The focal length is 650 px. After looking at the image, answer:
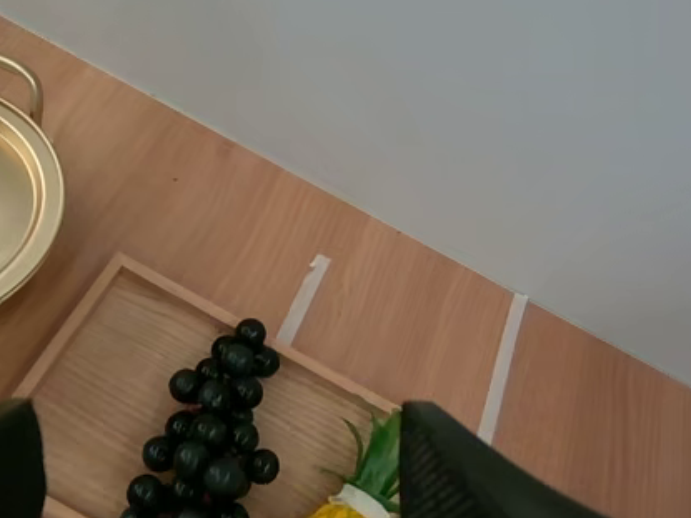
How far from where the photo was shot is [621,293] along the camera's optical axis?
1.675 ft

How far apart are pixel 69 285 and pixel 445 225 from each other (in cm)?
28.6

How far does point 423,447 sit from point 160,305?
36.1cm

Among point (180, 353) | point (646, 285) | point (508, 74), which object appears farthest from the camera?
point (646, 285)

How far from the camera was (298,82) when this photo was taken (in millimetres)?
456

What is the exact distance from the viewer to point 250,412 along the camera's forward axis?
16.01 inches

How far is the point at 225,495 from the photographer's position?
0.343m

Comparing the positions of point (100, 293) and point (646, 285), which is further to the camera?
point (646, 285)

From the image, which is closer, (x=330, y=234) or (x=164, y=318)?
(x=164, y=318)

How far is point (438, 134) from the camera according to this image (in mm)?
449

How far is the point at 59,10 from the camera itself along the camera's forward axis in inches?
18.99

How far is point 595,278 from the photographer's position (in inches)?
19.99

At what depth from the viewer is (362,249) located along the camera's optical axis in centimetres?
52.4

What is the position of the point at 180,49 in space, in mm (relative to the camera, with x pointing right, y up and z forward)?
(-123, 157, 470)

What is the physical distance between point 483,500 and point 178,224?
427mm

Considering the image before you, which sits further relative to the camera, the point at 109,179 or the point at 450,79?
the point at 109,179

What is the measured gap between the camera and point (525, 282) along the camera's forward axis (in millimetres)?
541

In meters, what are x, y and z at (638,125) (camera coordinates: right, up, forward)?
(0.171, 0.078, 0.391)

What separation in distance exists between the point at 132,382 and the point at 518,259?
305mm

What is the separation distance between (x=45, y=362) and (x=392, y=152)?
0.906ft

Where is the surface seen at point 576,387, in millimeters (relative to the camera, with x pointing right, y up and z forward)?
(184, -102, 531)

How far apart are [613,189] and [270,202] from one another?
0.248m

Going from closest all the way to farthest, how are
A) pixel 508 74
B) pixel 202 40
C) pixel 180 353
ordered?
pixel 508 74 → pixel 180 353 → pixel 202 40
